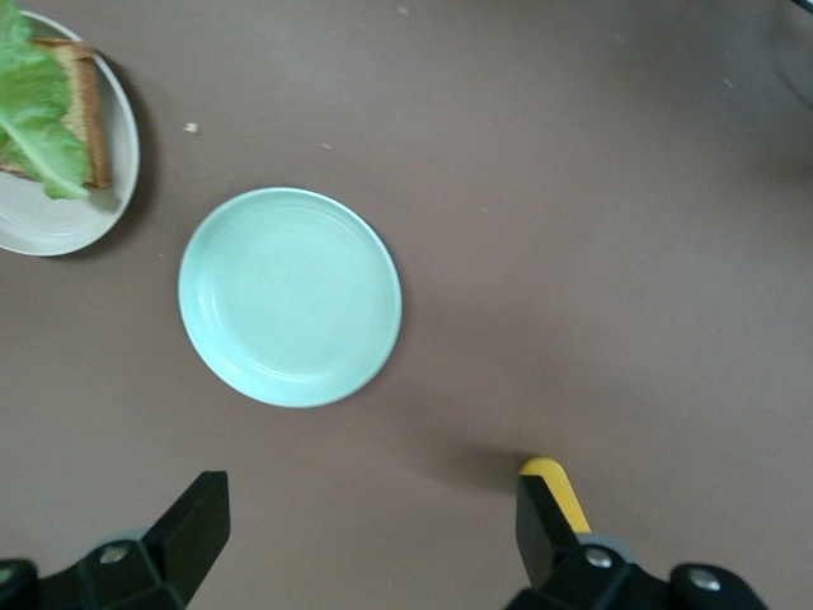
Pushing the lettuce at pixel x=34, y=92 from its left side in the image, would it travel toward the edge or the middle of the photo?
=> The middle
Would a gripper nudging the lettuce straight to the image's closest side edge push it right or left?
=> Left
